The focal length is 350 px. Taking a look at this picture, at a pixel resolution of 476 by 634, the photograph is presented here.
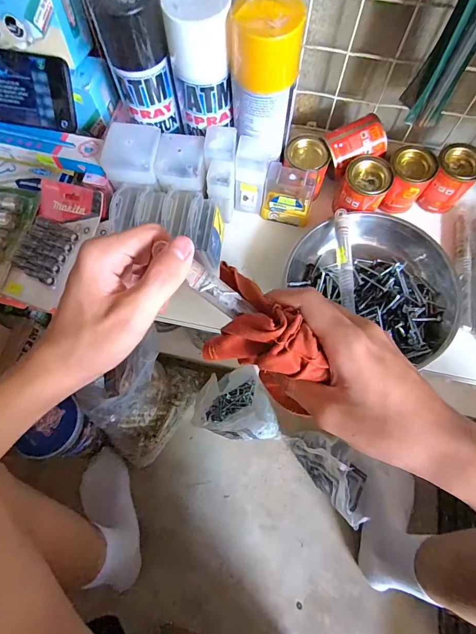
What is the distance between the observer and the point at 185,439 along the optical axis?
0.717 metres

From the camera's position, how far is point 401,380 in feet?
0.694

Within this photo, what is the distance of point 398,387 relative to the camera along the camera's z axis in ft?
0.686

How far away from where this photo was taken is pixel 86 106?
426 millimetres

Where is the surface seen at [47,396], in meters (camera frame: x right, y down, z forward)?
(-0.123, 0.051, 0.225)

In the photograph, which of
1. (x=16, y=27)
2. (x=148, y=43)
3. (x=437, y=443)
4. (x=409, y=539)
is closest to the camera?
(x=437, y=443)

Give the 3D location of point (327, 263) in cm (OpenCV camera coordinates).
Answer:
(11.5, -7.0, 44.8)

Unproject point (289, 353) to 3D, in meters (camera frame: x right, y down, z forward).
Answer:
(0.033, 0.023, 0.218)

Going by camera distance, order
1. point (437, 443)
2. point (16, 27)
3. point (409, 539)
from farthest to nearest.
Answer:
point (409, 539) > point (16, 27) > point (437, 443)

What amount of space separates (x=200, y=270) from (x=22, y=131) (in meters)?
0.367

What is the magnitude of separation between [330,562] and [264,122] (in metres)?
0.723

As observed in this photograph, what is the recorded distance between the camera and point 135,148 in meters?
0.393

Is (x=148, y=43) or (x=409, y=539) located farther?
(x=409, y=539)

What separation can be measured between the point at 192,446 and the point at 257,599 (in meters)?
0.290

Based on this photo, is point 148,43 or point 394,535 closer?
point 148,43

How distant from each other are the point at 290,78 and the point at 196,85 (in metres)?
0.096

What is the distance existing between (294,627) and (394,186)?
73.7 centimetres

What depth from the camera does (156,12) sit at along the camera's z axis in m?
0.319

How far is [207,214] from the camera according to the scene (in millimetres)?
412

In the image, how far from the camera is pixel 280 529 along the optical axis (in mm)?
663

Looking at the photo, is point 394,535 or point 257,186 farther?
point 394,535

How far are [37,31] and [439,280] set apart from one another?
1.755 ft

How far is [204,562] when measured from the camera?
64.7 centimetres
